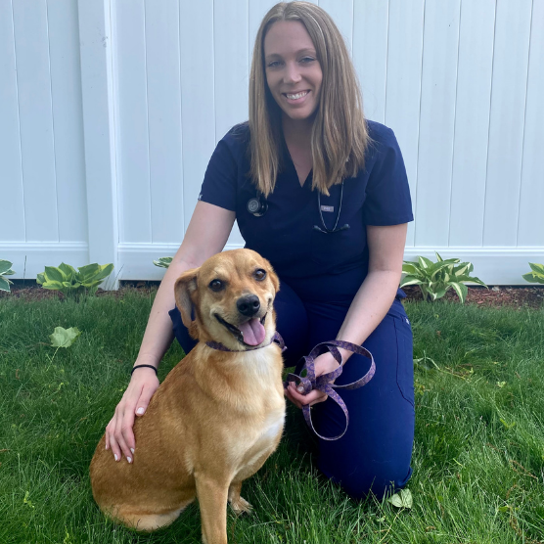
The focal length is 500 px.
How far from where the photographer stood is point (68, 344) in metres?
3.16

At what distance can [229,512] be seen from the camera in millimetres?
1953

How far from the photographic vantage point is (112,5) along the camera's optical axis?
14.1 ft

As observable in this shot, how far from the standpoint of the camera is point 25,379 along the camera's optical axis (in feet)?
9.34

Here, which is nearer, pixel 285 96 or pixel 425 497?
pixel 425 497

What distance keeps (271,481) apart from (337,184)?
4.41 ft

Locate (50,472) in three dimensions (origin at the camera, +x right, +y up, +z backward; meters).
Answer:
(-0.93, -0.84, -2.09)

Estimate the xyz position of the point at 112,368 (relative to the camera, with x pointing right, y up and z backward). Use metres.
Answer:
(-0.95, -0.57, -2.99)

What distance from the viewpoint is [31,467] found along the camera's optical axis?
2098mm

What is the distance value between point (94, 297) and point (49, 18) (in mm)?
2454

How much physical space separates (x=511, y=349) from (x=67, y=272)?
348 cm

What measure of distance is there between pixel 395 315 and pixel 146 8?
137 inches

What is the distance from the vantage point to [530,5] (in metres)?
4.27

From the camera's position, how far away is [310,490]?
6.52ft

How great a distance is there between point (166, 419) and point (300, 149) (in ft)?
4.65

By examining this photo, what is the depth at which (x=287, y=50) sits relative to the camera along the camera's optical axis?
222 cm

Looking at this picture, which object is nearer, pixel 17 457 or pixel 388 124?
pixel 17 457

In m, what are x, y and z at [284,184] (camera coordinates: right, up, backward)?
(0.06, 0.42, -2.40)

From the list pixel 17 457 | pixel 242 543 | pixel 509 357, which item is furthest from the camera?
pixel 509 357

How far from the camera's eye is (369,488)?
2.03 metres

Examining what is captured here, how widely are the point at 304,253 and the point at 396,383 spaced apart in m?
0.74

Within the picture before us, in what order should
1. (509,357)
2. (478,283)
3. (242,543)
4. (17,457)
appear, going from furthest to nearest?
(478,283) → (509,357) → (17,457) → (242,543)

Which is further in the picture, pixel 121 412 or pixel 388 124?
pixel 388 124
